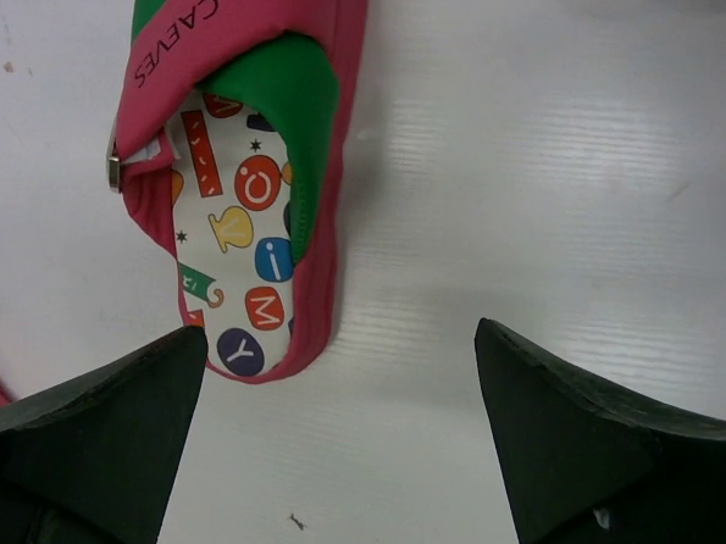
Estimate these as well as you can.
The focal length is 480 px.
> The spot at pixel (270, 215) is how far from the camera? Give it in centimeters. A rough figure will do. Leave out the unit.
23
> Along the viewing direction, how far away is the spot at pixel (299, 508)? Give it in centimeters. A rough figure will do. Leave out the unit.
30
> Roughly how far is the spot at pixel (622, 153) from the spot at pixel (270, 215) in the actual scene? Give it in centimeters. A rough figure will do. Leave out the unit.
16
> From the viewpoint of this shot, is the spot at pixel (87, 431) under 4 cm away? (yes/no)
No
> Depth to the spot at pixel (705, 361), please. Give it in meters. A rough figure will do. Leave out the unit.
0.23
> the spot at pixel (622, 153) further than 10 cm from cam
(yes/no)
Yes
